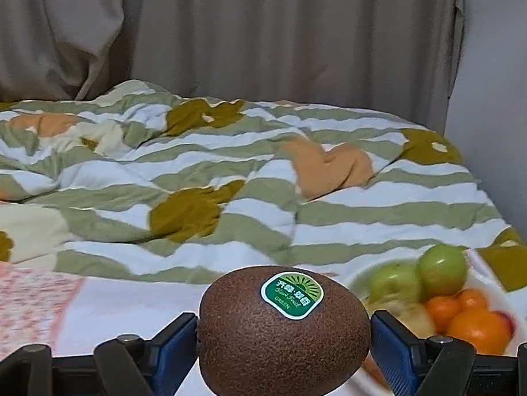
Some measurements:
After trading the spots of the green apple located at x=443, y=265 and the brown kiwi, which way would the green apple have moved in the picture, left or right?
left

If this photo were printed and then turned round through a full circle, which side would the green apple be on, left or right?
right

